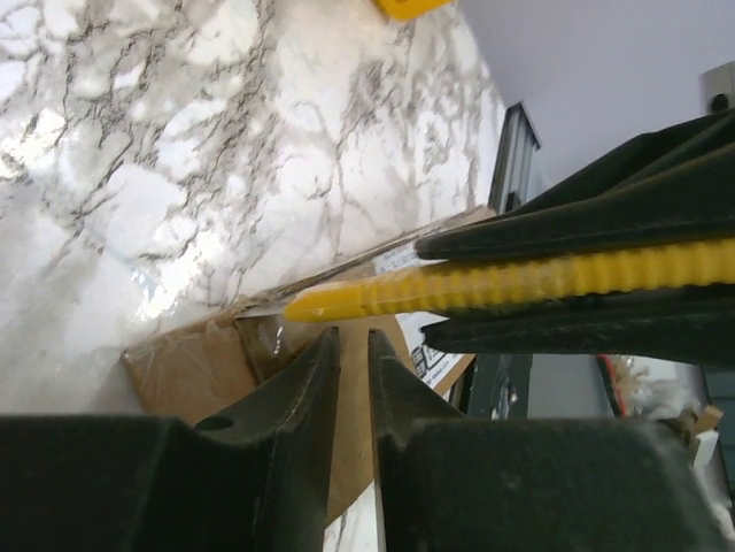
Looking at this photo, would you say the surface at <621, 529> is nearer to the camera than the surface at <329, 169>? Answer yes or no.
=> yes
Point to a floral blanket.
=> not found
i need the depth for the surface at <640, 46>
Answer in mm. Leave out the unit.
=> 628
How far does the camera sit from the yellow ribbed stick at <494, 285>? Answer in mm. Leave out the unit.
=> 92
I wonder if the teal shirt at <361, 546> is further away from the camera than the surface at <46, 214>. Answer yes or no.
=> not found
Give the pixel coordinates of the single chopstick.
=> no single chopstick visible
